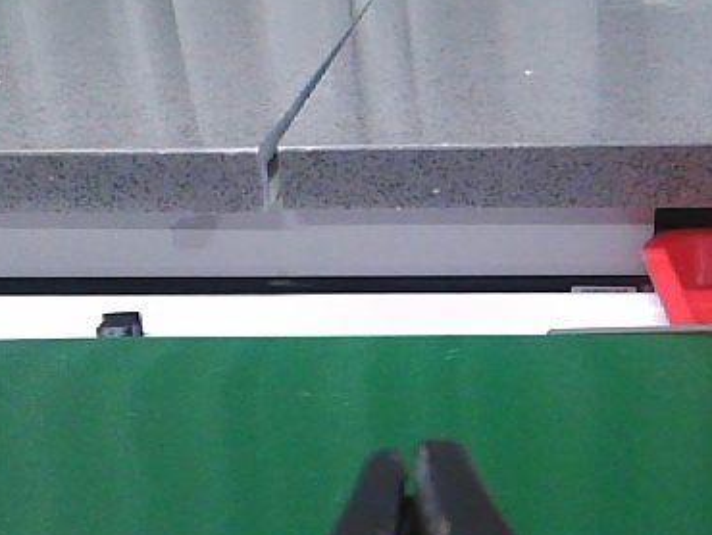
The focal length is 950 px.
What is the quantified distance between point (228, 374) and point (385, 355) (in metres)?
0.062

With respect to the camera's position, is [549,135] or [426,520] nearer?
[426,520]

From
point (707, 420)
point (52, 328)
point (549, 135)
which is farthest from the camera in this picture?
point (52, 328)

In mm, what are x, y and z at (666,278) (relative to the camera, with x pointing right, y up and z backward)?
(166, -6, -500)

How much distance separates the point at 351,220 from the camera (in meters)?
0.556

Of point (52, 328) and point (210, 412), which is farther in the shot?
point (52, 328)

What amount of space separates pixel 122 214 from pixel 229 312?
8.6cm

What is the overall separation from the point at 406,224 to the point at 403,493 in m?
0.462

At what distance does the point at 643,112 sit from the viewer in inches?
21.98

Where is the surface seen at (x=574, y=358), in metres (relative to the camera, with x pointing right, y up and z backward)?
(0.085, -0.035, -0.363)

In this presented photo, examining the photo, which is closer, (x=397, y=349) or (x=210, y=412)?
(x=210, y=412)

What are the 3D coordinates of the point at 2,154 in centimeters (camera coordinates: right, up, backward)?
(-20.1, 6.4, -55.5)

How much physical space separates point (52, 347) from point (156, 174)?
0.175 meters

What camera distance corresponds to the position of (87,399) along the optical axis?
1.180 ft

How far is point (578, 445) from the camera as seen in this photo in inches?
12.35

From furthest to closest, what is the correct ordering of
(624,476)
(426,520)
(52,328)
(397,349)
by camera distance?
(52,328), (397,349), (624,476), (426,520)

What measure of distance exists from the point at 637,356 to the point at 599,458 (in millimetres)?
67

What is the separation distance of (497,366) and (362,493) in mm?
268

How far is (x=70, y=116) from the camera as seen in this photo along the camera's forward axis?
2.015ft

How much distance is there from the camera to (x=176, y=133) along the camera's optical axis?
0.571 meters

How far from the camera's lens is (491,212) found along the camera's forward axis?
54.2 cm

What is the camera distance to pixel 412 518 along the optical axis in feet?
0.307

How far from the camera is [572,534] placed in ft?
0.906
